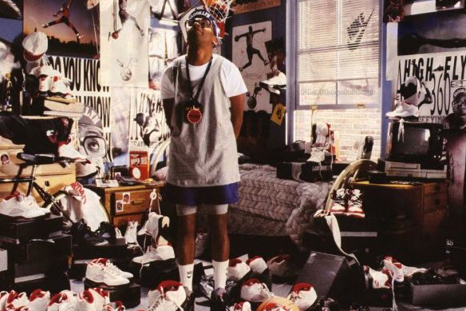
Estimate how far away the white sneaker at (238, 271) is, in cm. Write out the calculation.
Opposite edges: (236, 258), (236, 282)
Real size parallel to the image plane: about 15.2 cm
Apparent size = 282 - 258 = 24 px
Focal length: about 530 px
Depth = focal length * real size / apparent size = 530 * 15.2 / 24 = 335.7 cm
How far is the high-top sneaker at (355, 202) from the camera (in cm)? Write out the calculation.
Opposite edges: (355, 188), (355, 216)
Real size parallel to the image plane: about 19.1 cm
Apparent size = 216 - 188 = 28 px
Depth = focal length * real size / apparent size = 530 * 19.1 / 28 = 361.5 cm
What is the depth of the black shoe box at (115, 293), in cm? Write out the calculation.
Opposite edges: (84, 288), (140, 291)
Real size parallel to the image plane: about 34.1 cm
Apparent size = sqrt((140 - 84)^2 + (291 - 288)^2) = 56 px
Depth = focal length * real size / apparent size = 530 * 34.1 / 56 = 322.7 cm
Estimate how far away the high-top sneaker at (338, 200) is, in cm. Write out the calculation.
Opposite edges: (343, 187), (337, 214)
Real size parallel to the image plane: about 18.6 cm
Apparent size = sqrt((343 - 337)^2 + (214 - 187)^2) = 28 px
Depth = focal length * real size / apparent size = 530 * 18.6 / 28 = 352.1 cm
